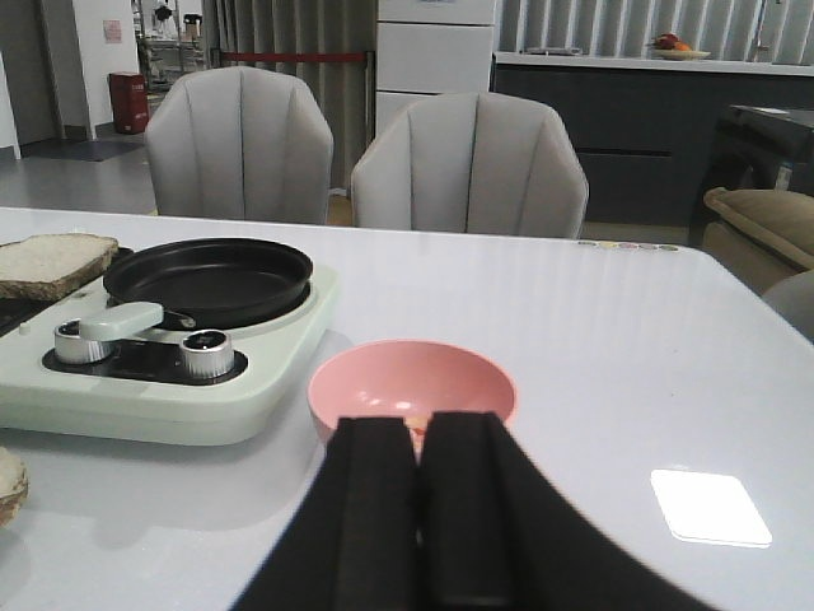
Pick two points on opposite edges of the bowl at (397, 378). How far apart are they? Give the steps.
Physical size ~ 12.9 cm
Opposite edges: (308, 395), (515, 395)
Size in pixels = 515 - 308 = 207 px
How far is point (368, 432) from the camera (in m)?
0.104
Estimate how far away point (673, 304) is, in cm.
69.3
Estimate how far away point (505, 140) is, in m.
1.309
